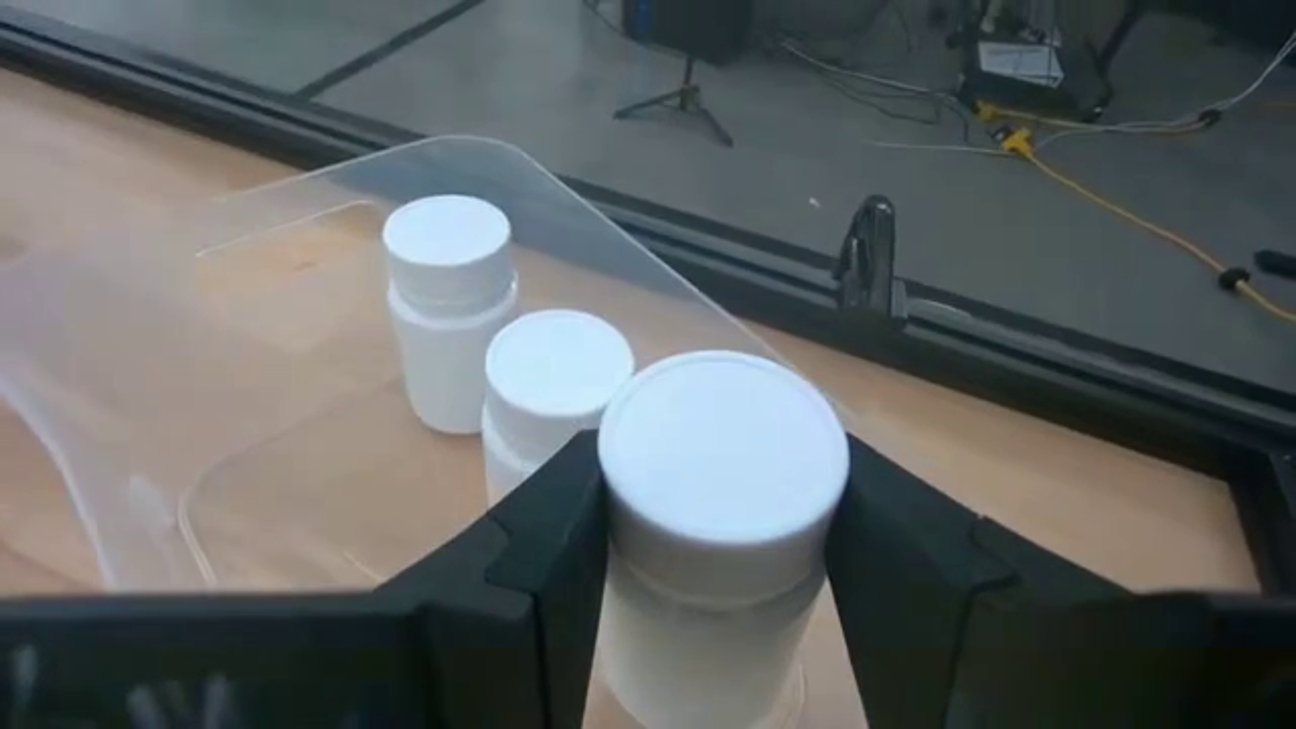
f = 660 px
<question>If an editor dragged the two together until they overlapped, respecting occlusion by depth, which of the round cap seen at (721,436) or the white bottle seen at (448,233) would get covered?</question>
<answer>the white bottle</answer>
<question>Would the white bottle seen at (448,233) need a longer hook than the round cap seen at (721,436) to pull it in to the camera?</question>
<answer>yes</answer>
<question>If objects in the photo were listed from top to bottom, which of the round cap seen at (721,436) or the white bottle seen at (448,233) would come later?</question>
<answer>the round cap</answer>
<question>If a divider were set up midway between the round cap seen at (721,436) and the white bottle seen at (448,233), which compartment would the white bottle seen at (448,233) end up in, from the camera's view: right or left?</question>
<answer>left</answer>
